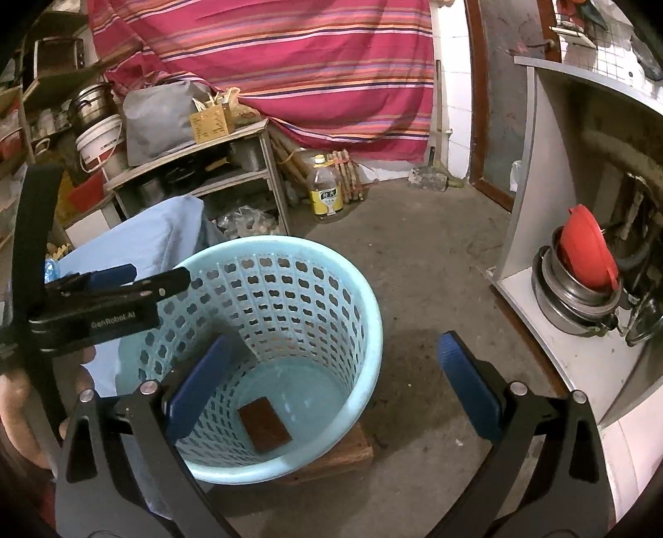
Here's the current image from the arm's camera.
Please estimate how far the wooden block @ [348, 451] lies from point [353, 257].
Roughly 83.0 cm.
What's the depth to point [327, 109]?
Roughly 117.1 cm.
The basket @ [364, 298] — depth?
Roughly 20.4 cm.
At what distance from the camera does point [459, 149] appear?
Roughly 140.6 cm.
